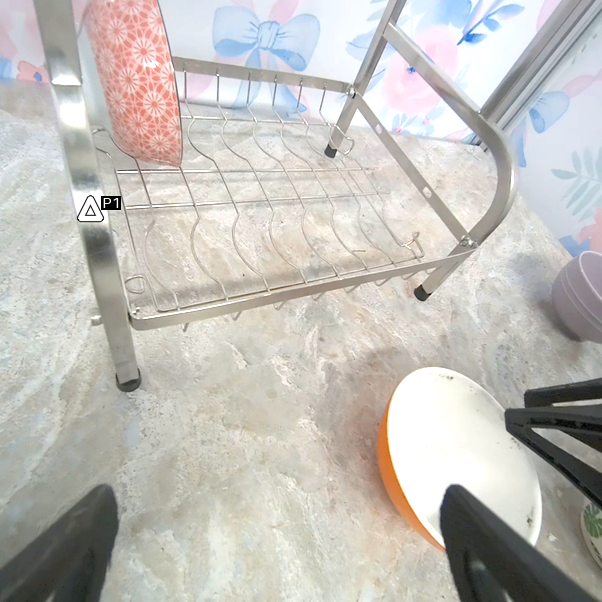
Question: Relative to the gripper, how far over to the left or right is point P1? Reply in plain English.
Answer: Something like 2.9 in left.

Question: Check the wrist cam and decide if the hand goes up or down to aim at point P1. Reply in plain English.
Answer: Looks like up.

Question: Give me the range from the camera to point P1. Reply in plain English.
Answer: It's roughly 5.3 in from the lens.

